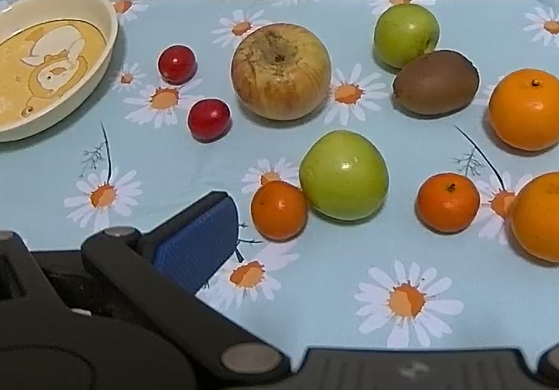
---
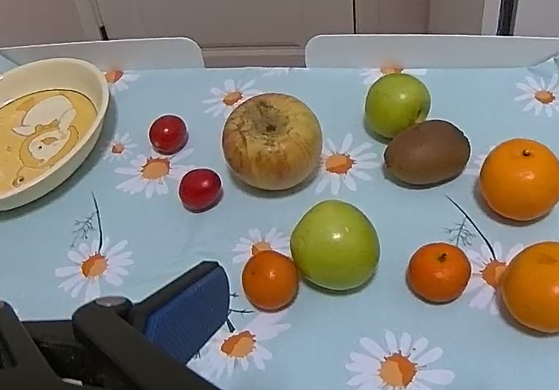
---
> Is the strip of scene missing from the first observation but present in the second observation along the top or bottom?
top
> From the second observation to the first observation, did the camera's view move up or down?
down
